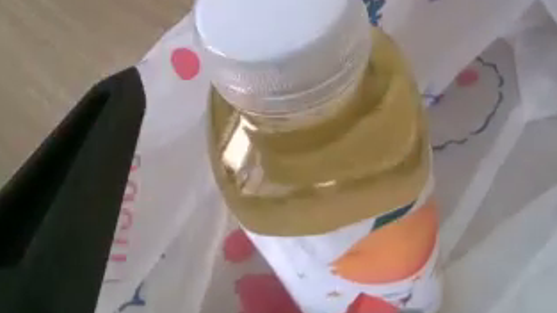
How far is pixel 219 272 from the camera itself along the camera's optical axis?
284mm

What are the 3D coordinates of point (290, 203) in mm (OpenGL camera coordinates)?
(4, -12, -153)

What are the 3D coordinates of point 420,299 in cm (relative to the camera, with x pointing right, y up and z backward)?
(5.5, -5.5, -22.4)

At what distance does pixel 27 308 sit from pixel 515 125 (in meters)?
0.267

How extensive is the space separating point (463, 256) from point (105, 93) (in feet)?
0.646

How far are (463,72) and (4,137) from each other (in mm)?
299

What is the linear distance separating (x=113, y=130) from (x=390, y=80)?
0.071 m

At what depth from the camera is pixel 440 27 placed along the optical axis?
1.000ft

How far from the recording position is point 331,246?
166 mm

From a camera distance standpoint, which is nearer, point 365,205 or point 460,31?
point 365,205

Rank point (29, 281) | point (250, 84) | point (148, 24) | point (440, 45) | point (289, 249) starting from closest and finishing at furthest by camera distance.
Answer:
1. point (29, 281)
2. point (250, 84)
3. point (289, 249)
4. point (440, 45)
5. point (148, 24)

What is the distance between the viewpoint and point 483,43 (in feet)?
1.010

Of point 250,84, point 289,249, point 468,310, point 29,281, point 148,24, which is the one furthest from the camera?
point 148,24

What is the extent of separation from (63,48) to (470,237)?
0.328m

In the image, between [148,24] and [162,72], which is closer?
[162,72]

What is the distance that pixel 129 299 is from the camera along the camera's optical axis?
24.0cm

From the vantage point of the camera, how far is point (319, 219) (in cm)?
15.6

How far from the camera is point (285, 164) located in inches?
5.75

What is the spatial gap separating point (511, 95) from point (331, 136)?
0.651 ft

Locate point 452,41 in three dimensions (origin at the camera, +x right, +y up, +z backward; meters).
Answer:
(0.096, 0.063, -0.308)

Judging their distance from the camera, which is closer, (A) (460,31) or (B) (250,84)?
(B) (250,84)

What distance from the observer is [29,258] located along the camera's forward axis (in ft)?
0.261

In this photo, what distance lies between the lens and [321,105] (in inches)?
5.25
